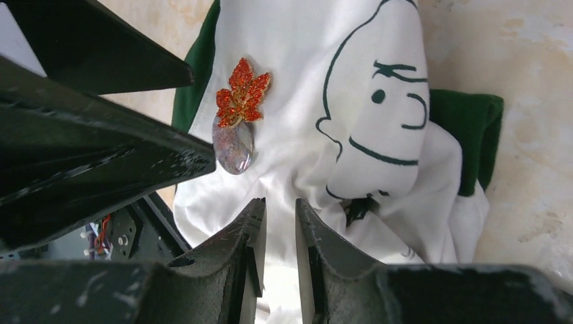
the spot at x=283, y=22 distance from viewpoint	0.16 m
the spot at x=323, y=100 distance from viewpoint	0.14 m
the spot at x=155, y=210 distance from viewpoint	0.36 m
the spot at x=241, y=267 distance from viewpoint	0.08 m
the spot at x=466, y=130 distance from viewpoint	0.12 m
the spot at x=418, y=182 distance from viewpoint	0.13 m
